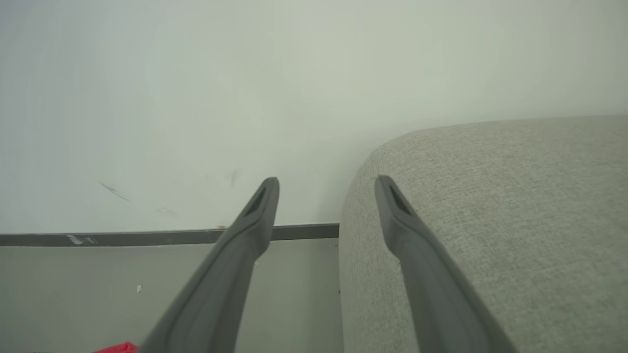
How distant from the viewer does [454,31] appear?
28.3 cm

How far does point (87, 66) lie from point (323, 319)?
535mm

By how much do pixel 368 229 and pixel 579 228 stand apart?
11.8 cm

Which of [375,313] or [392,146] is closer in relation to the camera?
[375,313]

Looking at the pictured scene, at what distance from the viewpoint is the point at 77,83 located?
1.109ft

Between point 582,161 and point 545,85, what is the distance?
249 mm

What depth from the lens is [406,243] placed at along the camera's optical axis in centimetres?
7.6

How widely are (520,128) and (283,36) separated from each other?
26.8cm

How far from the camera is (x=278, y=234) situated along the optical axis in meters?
0.545

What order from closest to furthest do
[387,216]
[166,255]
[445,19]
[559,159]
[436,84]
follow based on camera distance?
[387,216]
[559,159]
[445,19]
[436,84]
[166,255]

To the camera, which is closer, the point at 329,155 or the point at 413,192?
the point at 413,192

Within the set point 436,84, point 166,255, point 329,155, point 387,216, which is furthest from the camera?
point 166,255

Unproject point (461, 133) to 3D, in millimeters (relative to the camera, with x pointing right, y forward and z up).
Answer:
(131, 213, 37)

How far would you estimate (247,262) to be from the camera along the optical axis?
3.01 inches

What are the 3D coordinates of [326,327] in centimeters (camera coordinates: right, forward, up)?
(2.1, 41.3, -26.3)

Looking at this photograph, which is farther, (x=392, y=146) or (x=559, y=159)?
(x=392, y=146)

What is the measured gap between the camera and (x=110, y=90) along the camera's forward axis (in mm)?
344

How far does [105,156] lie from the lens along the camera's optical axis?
42.1 cm

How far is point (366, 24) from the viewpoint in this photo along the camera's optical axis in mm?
284

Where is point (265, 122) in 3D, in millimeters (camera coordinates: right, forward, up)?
(-75, 373, 81)

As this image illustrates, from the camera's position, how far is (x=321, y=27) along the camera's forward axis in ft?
0.944

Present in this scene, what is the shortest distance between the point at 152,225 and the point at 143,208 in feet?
0.192

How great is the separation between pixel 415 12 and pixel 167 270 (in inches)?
25.19
